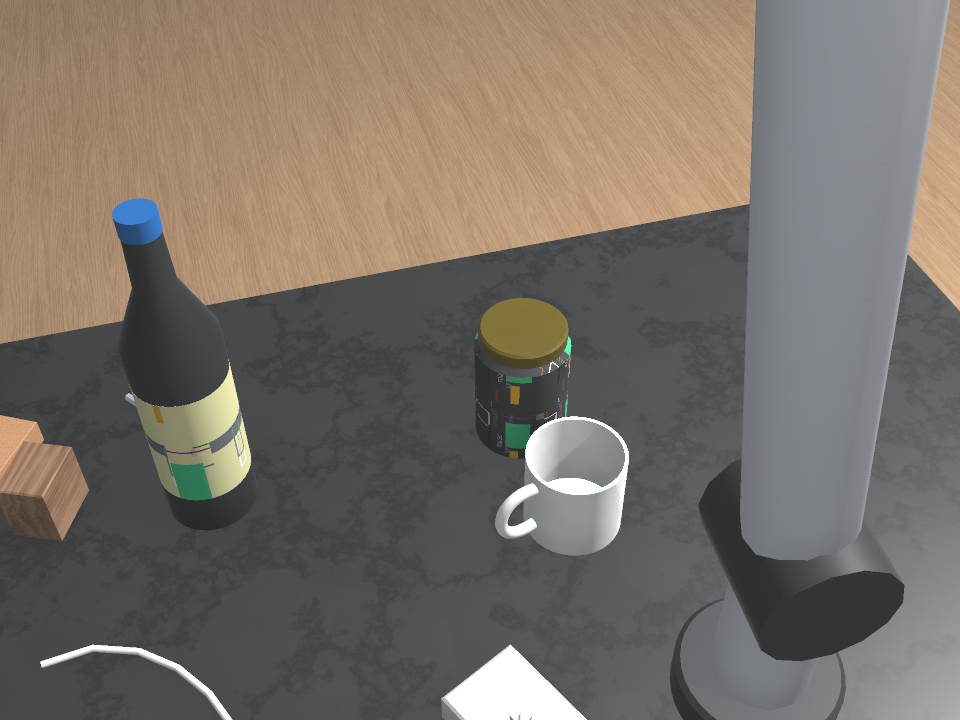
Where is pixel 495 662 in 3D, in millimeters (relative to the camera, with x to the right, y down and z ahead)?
(11, 219, 797)

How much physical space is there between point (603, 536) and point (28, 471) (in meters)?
0.470

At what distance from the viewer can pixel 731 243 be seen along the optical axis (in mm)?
1194

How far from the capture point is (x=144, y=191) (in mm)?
2608

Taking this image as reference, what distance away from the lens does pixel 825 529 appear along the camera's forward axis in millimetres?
618

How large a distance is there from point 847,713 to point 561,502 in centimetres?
25.7

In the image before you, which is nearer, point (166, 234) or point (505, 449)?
point (505, 449)

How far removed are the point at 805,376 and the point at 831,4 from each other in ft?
0.642

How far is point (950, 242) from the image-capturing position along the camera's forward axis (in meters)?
2.445

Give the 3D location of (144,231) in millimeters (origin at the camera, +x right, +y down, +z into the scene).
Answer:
(-224, -86, 735)

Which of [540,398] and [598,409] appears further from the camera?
[598,409]

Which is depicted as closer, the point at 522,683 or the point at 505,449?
the point at 522,683

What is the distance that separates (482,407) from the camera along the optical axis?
94.9cm

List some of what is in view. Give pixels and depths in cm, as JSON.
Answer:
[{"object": "mug", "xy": [574, 468], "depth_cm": 94.5}, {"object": "bottle", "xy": [181, 381], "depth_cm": 80.2}]

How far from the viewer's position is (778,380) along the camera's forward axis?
543 millimetres

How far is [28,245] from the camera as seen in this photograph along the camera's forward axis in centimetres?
246.2

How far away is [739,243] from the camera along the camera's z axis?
119.4 centimetres

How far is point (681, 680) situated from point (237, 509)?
0.387m
